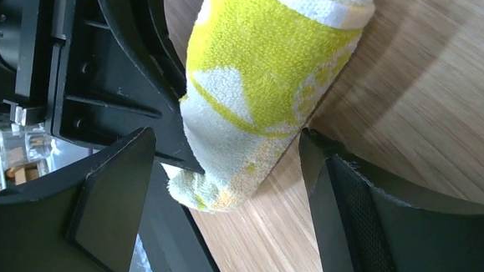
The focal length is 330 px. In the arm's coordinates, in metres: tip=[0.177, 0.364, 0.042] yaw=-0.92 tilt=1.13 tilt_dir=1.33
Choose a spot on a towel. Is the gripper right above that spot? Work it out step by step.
Towel: at (287, 8)
Spot straight below the gripper: (225, 139)
Offset right in the image ≈ 0.045 m
Offset up in the image ≈ 0.051 m
Image right, in the arm's axes = (cos(yaw), sin(yaw)) = (cos(-0.92), sin(-0.92)) = (0.606, -0.796)
Image up, in the arm's axes = (-sin(yaw), cos(yaw)) = (0.796, 0.606)
Move = offset right × image right + offset up × image up = 0.045 × (0.606, -0.796) + 0.051 × (0.796, 0.606) = (0.068, -0.005) m
Goal = tip + move = (0.177, 0.364) + (0.068, -0.005) = (0.245, 0.359) m
Distance to move = √(0.068² + (-0.005)²) = 0.068 m
Lined up (within 0.02 m)? 0.068 ≥ 0.02, so no
